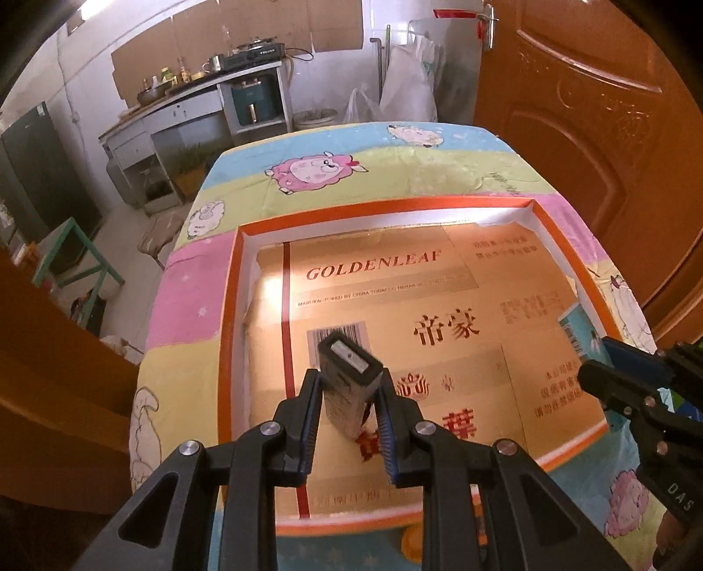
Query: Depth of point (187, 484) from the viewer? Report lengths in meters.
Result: 0.050 m
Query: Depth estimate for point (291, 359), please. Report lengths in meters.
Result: 0.179 m
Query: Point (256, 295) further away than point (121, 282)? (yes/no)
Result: no
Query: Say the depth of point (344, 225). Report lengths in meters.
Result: 0.232 m
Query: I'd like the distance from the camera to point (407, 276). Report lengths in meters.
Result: 0.209 m
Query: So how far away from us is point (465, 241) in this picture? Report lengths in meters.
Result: 0.226 m
